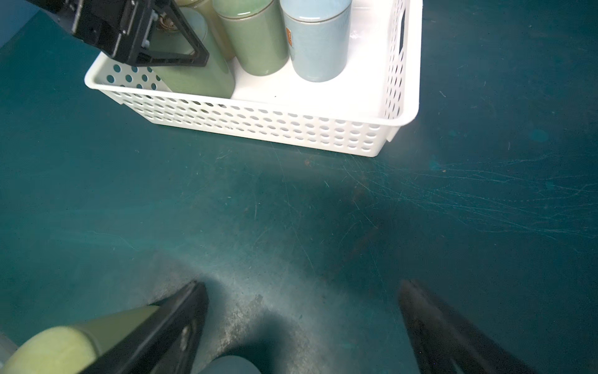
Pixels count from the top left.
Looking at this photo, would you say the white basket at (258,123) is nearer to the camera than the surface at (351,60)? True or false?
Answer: True.
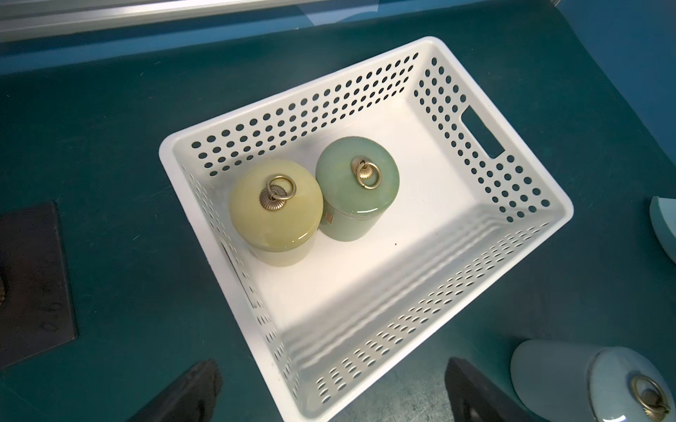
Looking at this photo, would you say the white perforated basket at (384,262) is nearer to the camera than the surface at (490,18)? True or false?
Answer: True.
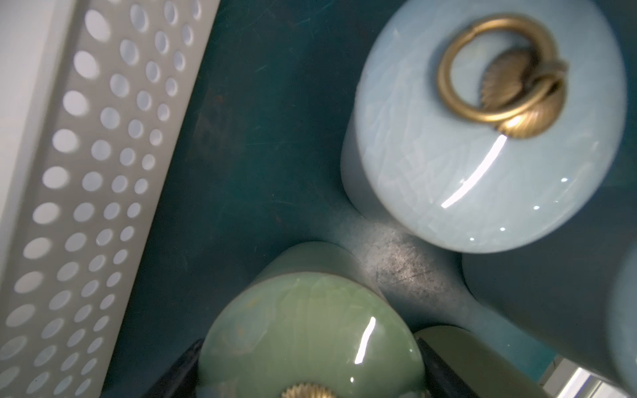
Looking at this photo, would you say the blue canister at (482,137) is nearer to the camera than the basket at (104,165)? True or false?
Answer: True.
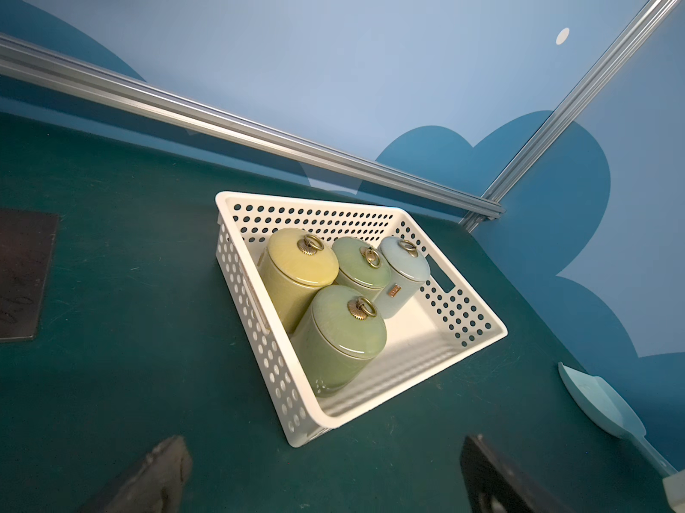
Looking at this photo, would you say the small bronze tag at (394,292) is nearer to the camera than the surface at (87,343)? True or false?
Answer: False.
